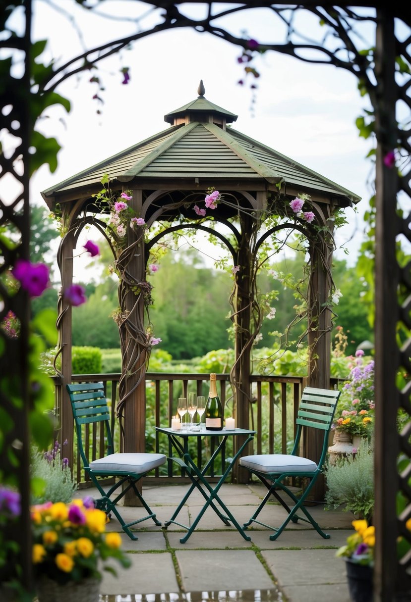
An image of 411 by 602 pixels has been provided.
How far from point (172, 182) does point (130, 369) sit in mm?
1636

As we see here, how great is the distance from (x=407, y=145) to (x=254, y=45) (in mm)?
850

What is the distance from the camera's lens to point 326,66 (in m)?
2.97

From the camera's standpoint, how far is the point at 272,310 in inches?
232

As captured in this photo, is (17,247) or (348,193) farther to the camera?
(348,193)

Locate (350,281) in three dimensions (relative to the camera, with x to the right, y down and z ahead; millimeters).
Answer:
(5528, -748, 23625)

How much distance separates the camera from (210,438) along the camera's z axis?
689 cm

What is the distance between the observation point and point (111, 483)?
6.11 m

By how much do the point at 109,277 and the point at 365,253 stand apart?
19.6m

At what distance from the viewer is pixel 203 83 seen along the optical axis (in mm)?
6391

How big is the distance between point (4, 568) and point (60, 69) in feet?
6.94

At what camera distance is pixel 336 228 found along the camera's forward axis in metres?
5.85

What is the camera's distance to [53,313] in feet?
7.83

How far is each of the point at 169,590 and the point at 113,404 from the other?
2.96 m

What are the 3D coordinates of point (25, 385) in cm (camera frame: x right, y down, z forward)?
(-70, 33, 240)

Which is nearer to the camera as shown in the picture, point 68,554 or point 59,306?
point 68,554

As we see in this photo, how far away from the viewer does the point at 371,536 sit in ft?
9.86

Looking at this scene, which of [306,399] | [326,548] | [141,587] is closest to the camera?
[141,587]

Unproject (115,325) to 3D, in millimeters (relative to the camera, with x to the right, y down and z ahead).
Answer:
(-2912, 796, 20078)

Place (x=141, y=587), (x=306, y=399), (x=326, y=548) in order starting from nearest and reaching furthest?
1. (x=141, y=587)
2. (x=326, y=548)
3. (x=306, y=399)

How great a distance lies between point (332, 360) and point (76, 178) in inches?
183

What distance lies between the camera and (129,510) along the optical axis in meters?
5.10
